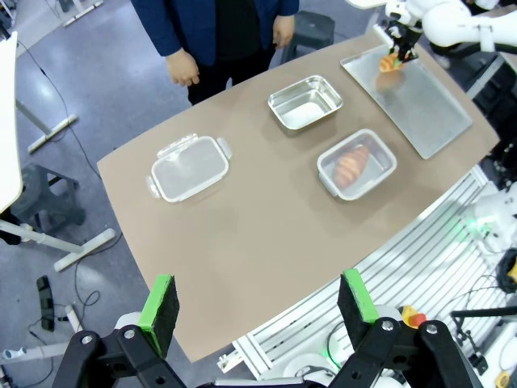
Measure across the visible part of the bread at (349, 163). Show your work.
Physical size ≈ 6.5 cm
Edge pixels: (341, 156), (360, 174)
Size in the image = √((360 − 341)² + (174 − 156)²) = 26 px
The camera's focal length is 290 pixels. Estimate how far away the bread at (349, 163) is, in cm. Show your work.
Distance from the camera = focal length × physical size ÷ size in the image = 290 × 6.5 ÷ 26 = 72.5 cm
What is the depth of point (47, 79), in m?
1.999
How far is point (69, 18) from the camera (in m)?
2.285
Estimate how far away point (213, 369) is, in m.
1.310
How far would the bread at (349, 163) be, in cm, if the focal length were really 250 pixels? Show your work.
Distance from the camera = focal length × physical size ÷ size in the image = 250 × 6.5 ÷ 26 = 62.5 cm
